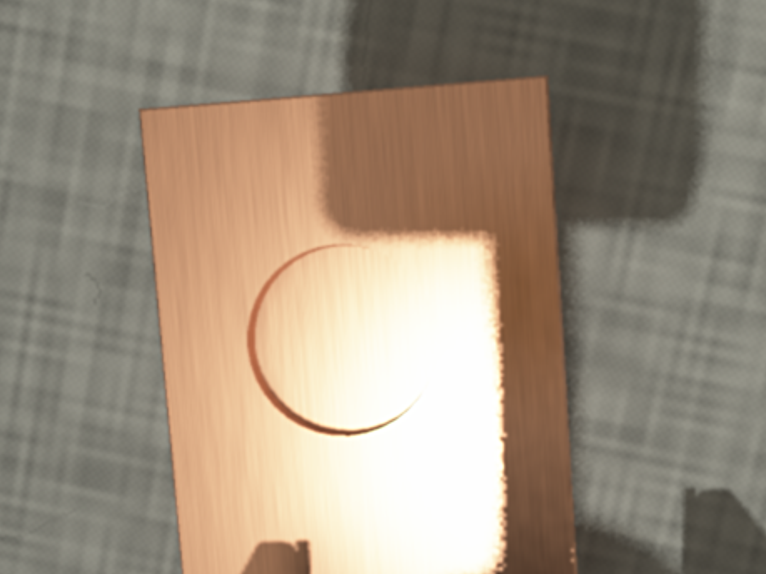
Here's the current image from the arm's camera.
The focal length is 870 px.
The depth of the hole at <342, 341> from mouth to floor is 0.4 cm.
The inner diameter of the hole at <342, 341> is 3.1 cm.
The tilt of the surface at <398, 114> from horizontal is 0 degrees.
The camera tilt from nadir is 9 degrees.
